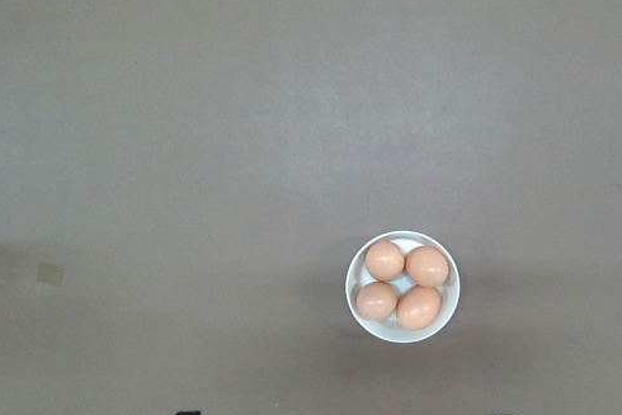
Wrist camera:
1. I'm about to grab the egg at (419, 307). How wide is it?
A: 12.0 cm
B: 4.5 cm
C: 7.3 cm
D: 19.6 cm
B
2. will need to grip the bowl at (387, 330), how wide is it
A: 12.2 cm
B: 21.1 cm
A
